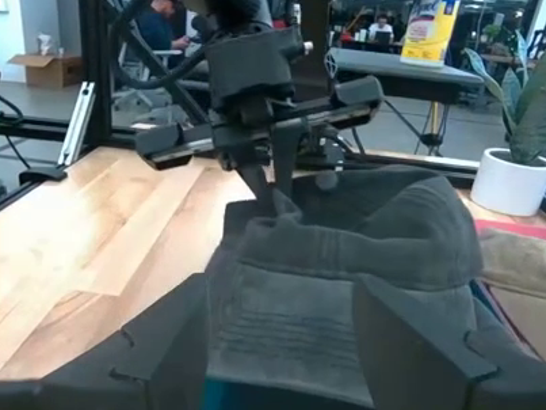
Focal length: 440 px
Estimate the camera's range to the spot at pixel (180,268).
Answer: Roughly 426 mm.
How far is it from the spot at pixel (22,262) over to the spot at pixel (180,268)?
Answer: Roughly 151 mm.
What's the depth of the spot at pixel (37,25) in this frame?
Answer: Roughly 3841 mm.
